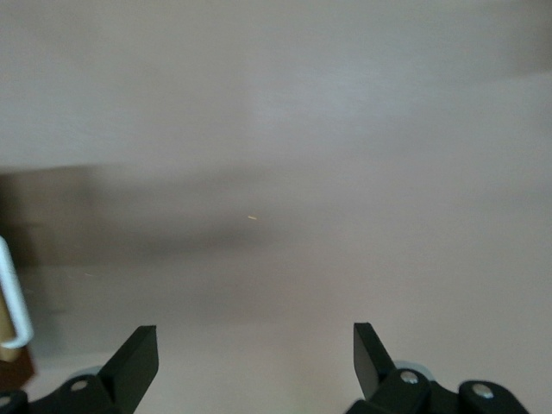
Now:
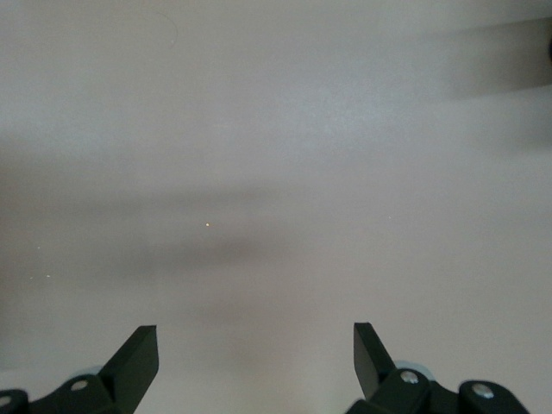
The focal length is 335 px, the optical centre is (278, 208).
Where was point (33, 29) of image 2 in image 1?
[62, 17]
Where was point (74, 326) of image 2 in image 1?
[116, 323]
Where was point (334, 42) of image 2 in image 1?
[384, 19]
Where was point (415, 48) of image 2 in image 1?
[472, 23]
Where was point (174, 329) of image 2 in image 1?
[218, 323]
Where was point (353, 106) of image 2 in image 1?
[403, 88]
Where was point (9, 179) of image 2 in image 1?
[44, 177]
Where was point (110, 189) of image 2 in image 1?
[149, 183]
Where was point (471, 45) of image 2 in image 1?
[535, 15]
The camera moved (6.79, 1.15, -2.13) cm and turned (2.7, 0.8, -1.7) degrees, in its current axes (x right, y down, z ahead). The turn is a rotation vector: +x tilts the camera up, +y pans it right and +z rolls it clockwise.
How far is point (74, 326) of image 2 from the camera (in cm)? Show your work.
In image 1: (116, 323)
Lens distortion: small
Corrected for the turn = (116, 323) rotated by (-2.7, -0.8, 1.7) degrees = (104, 337)
Shift in x = 104 - 74 = 30 px
Pixels from centre = 104 - 278 = -174 px
Depth = (focal length · move right - pixels from centre · move ahead) / shift = (335 · 6.79 - (-174) · (-2.13)) / 30 = (2274.65 - 370.62) / 30 = 1904.03 / 30 = 63.5 cm
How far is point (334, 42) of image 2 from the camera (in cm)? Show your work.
In image 1: (384, 19)
Lens distortion: small
Corrected for the turn = (384, 19) rotated by (-2.7, -0.8, 1.7) degrees = (382, 43)
Shift in x = 382 - 334 = 48 px
Pixels from centre = 382 - 278 = 104 px
Depth = (focal length · move right - pixels from centre · move ahead) / shift = (335 · 6.79 - 104 · (-2.13)) / 48 = (2274.65 - (-221.52)) / 48 = 2496.17 / 48 = 52.0 cm
